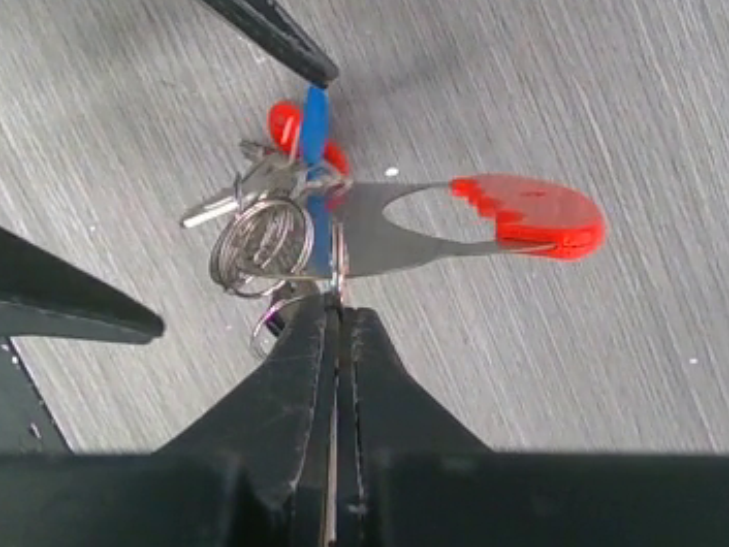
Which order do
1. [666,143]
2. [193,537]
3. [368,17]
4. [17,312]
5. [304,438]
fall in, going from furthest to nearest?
1. [666,143]
2. [368,17]
3. [17,312]
4. [304,438]
5. [193,537]

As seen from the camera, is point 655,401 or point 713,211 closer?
point 713,211

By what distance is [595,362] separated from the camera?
388mm

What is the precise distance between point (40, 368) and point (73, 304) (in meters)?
0.197

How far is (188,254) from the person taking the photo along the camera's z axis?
1.185 ft

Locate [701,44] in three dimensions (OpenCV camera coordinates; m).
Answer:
(0.147, -0.101, 0.349)

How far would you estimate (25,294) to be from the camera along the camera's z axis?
184 millimetres

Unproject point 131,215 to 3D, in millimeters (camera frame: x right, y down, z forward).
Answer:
(-103, -26, 355)

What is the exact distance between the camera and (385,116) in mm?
349

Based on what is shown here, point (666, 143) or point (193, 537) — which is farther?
point (666, 143)

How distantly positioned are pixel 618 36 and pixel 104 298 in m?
0.249

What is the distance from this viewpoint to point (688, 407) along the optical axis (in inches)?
15.65

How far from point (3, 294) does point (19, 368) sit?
212mm

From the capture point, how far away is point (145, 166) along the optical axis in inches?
13.74

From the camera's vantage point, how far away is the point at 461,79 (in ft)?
1.138

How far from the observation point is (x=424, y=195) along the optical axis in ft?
1.177

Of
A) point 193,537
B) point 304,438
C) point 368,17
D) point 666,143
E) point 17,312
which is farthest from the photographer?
point 666,143

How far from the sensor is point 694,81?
35.3 centimetres

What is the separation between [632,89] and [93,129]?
0.774 ft

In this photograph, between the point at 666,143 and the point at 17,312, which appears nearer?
the point at 17,312

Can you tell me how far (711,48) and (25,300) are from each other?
302 mm

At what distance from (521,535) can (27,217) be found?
0.357 m

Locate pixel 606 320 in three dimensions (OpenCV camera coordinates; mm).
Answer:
(113, 22, 382)
